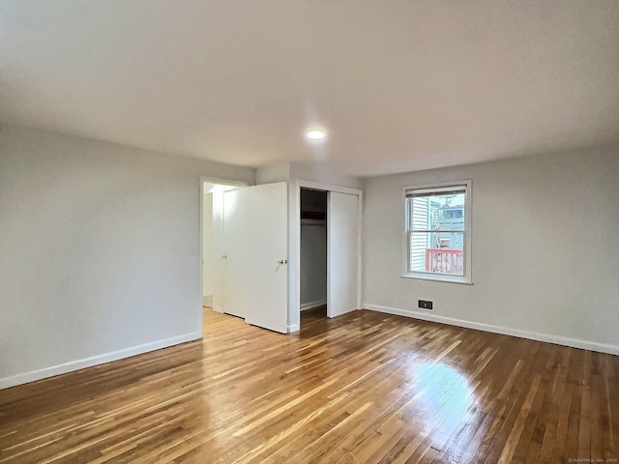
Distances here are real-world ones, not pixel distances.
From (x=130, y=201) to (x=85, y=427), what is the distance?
7.47ft

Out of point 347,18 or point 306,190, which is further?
point 306,190

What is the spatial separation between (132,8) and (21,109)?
192cm

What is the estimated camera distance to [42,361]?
3.12m

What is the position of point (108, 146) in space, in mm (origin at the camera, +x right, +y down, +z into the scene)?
(-2197, -937, 3553)

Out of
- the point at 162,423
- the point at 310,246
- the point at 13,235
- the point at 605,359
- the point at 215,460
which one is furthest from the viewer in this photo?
the point at 310,246

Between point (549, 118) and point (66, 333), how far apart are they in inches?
196

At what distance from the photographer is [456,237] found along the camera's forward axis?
4941 mm

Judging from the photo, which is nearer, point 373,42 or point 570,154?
point 373,42

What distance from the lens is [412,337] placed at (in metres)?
4.29

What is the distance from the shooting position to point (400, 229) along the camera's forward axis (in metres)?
5.44

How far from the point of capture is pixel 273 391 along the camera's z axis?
2828 mm

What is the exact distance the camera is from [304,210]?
19.6 ft

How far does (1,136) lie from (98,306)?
182cm

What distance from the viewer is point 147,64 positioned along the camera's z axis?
6.24ft

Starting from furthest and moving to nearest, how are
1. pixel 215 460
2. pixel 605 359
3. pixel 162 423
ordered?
pixel 605 359 → pixel 162 423 → pixel 215 460

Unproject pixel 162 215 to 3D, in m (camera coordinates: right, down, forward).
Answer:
(-1.80, -0.21, 3.99)

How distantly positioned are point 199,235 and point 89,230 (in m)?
1.26

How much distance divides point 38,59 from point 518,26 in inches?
101

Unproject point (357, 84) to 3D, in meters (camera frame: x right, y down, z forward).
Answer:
(0.32, -0.98, 2.15)

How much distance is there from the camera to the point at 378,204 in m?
5.71

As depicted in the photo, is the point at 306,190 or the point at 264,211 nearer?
the point at 264,211

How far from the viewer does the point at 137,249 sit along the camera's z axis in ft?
12.4
